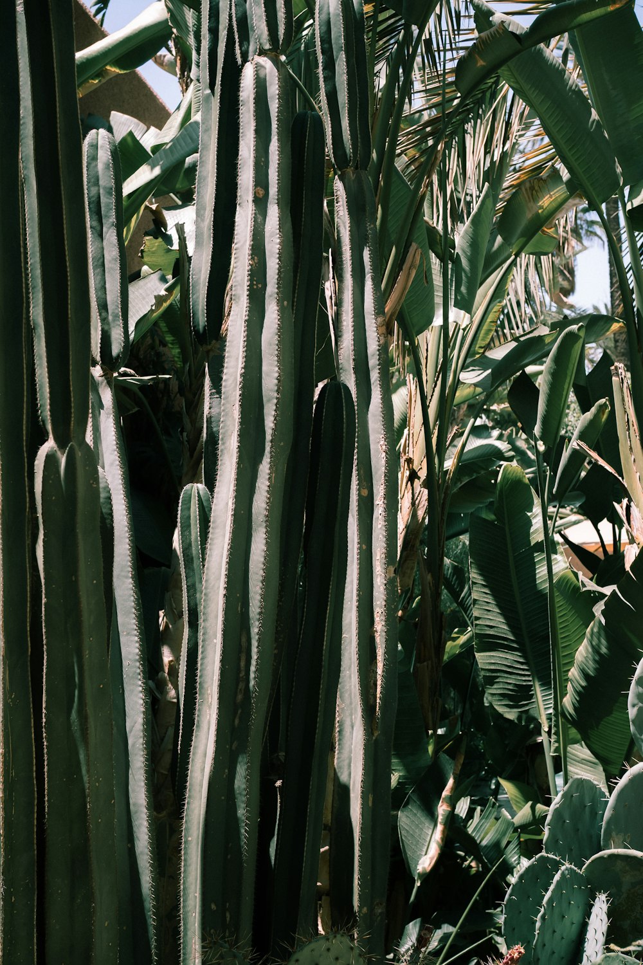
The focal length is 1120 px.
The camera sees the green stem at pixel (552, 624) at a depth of 276.2 centimeters.
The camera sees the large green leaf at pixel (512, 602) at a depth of 320.7 centimeters.
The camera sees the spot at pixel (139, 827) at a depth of 196.9 centimeters.
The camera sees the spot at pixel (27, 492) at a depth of 179.5 centimeters.
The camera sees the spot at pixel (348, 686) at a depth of 205.5 centimeters.
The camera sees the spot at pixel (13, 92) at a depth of 179.6 centimeters.
